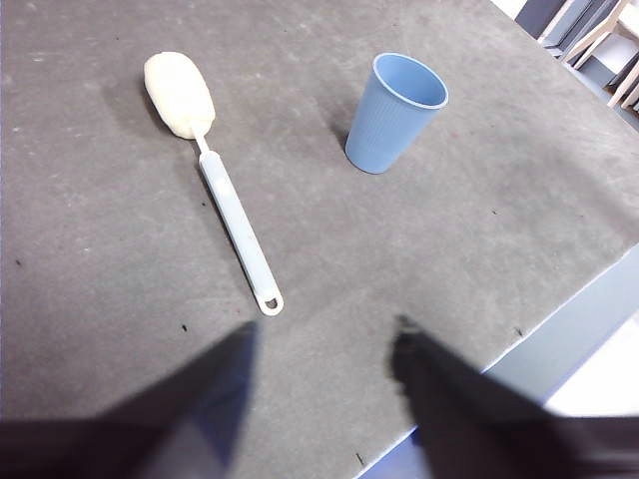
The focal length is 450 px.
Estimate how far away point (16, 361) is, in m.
0.29
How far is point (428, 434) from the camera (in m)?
0.10
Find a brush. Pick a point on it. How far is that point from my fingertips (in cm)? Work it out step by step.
Where the fingertips would meet: at (326, 331), depth ≈ 13.3 cm
Brush: at (232, 214), depth ≈ 39.2 cm
Forward = object depth - fingertip depth = 39.2 - 13.3 = 25.9 cm
Right of the fingertips ≈ -8.2 cm
Down from the fingertips ≈ -5.0 cm
Distance = √(forward² + right² + down²) = √(25.9² + (-8.2)² + (-5.0)²) = 27.6 cm
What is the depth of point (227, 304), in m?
0.36
